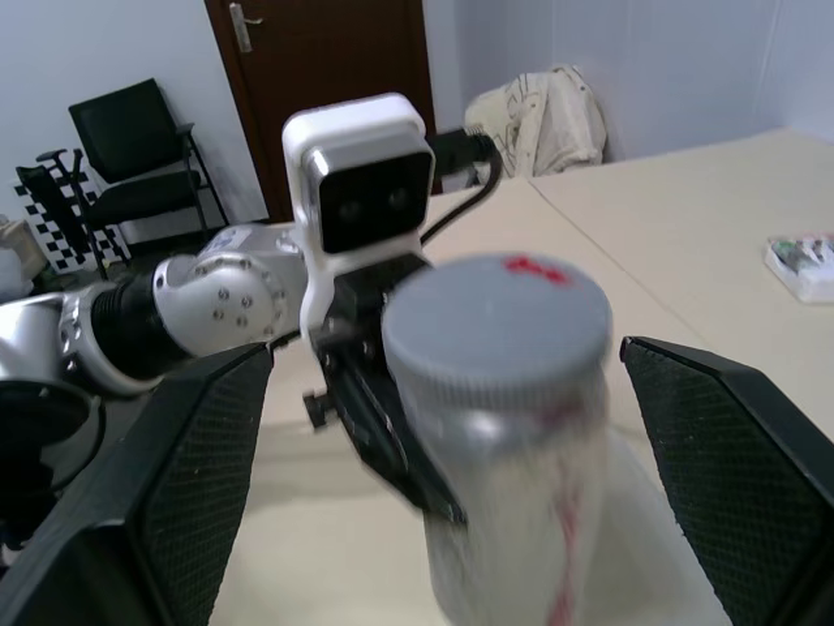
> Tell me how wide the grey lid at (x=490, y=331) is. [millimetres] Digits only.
50
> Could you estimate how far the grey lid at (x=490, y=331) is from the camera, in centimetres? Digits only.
11.3
